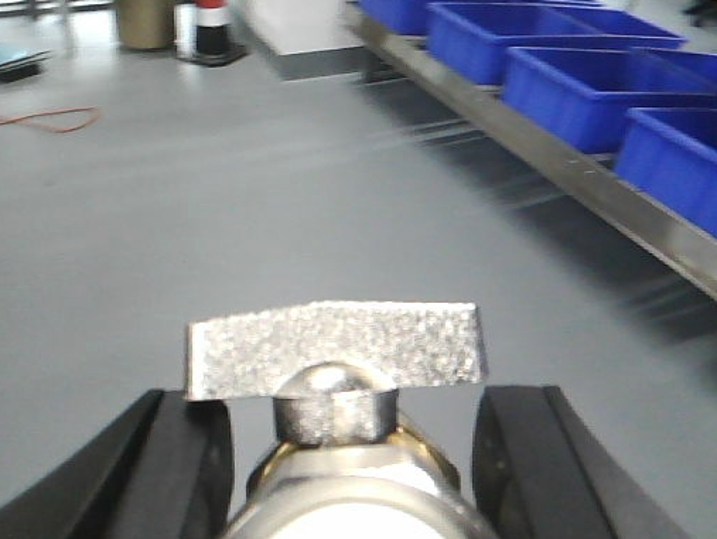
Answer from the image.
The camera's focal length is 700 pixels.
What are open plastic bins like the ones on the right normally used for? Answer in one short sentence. They are normally used for storing, sorting or carrying items.
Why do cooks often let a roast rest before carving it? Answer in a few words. To help it keep its juices
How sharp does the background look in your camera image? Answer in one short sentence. The background looks soft and somewhat blurry.
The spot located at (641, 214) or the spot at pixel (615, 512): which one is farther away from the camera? The spot located at (641, 214)
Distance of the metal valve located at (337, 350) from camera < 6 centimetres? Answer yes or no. No
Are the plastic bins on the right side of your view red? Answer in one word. No
